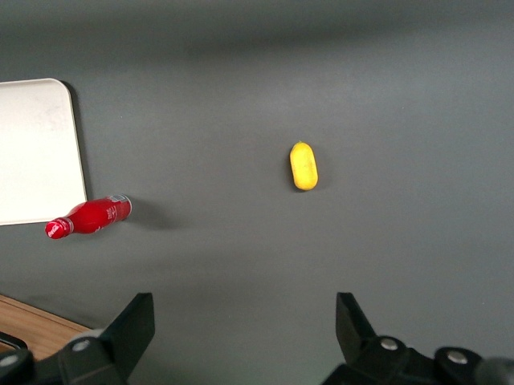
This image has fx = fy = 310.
[request] distance from camera to the bottle?
(A) 48.6 centimetres
(B) 30.3 centimetres
(C) 77.9 centimetres
[reply] (A) 48.6 centimetres
[request] Is the bottle small enough across to fit a 10 centimetres opening?
(A) Yes
(B) No
[reply] (A) Yes
